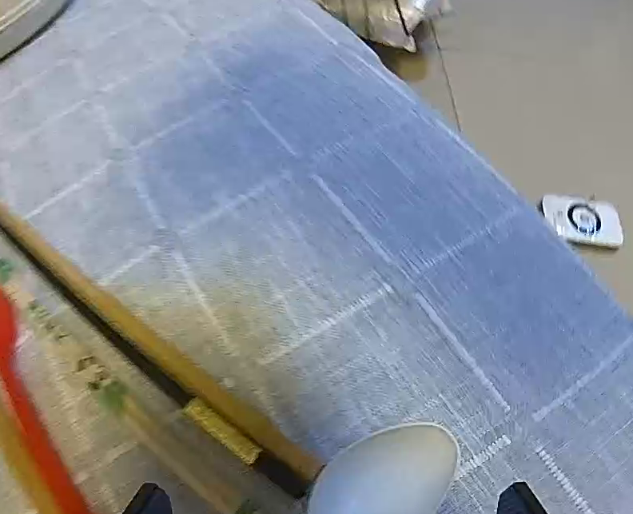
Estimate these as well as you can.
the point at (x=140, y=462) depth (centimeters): 15.9
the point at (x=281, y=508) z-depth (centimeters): 14.6
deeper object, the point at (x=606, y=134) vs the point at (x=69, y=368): point at (x=606, y=134)
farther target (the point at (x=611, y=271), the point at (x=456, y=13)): point at (x=456, y=13)
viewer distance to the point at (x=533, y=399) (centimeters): 15.7
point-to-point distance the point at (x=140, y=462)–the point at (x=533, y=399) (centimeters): 14.4
